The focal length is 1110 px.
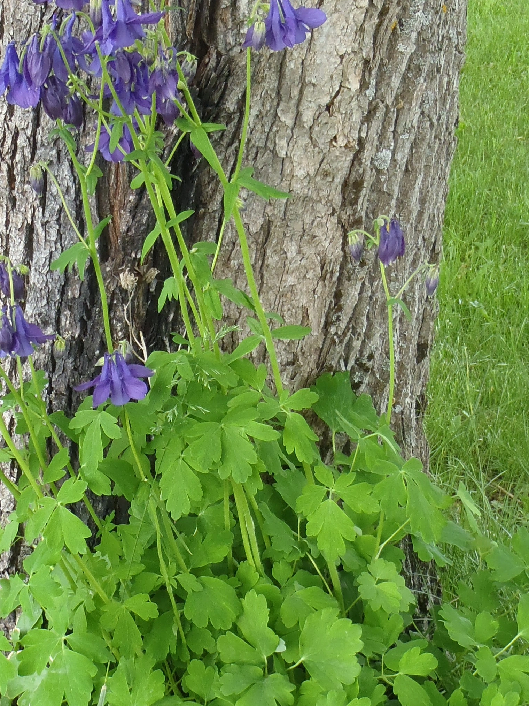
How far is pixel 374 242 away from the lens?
73.9 inches

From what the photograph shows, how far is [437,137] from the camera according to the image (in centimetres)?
200

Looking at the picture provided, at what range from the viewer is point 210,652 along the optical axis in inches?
66.3

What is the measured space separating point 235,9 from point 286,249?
0.38 meters

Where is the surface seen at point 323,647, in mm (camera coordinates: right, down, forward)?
(85, 416, 1551)

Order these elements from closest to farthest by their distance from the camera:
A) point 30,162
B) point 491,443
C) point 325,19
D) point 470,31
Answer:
1. point 325,19
2. point 30,162
3. point 491,443
4. point 470,31

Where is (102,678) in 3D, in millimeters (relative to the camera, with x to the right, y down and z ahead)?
(-243, 490, 1628)

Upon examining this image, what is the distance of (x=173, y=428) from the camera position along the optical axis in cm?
153

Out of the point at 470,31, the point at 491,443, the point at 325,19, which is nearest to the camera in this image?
the point at 325,19

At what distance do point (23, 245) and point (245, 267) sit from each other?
1.18 feet

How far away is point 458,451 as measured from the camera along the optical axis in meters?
3.08

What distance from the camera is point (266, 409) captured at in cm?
154

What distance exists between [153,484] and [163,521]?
80 millimetres

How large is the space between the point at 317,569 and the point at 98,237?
0.62 meters

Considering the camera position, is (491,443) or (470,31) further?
(470,31)

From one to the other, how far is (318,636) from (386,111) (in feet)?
2.81

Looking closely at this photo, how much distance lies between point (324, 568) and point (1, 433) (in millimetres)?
580

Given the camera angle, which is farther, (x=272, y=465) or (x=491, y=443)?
(x=491, y=443)

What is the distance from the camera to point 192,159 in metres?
1.87

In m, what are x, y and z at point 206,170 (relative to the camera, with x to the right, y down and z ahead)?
(-0.10, -0.29, 1.87)

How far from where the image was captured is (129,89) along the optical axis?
139cm

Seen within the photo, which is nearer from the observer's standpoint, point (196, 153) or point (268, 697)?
point (268, 697)

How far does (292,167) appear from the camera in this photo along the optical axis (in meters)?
1.85
